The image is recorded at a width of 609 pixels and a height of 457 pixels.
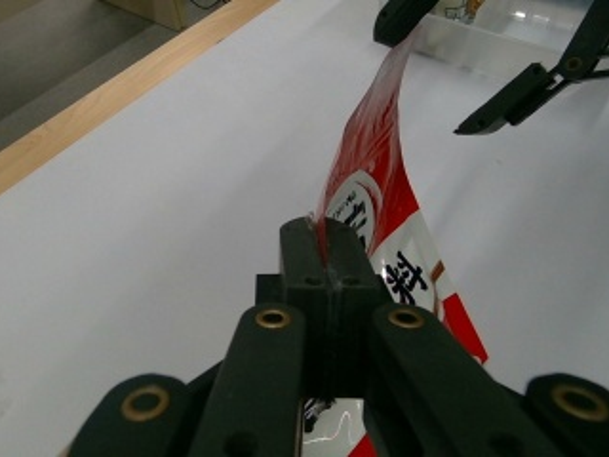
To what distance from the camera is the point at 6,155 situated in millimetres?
423

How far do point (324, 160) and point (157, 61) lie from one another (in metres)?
0.289

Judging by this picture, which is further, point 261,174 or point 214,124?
point 214,124

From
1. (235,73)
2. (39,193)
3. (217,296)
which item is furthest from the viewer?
(235,73)

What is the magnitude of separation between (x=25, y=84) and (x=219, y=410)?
184.7cm

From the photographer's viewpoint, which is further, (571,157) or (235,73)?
(235,73)

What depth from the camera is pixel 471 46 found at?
0.435m

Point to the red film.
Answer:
(372, 179)

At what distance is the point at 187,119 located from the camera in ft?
1.378

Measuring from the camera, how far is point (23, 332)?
28.9cm

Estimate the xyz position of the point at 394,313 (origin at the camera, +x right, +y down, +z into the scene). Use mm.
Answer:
(16, 15, 77)

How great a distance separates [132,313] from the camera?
0.976ft

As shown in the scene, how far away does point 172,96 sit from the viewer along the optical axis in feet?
1.452

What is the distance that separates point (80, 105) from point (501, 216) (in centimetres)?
46.1

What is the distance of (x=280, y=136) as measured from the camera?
40.2cm

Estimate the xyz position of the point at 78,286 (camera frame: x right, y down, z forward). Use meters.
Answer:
(-0.177, 0.046, 0.310)

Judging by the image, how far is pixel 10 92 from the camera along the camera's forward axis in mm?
1441
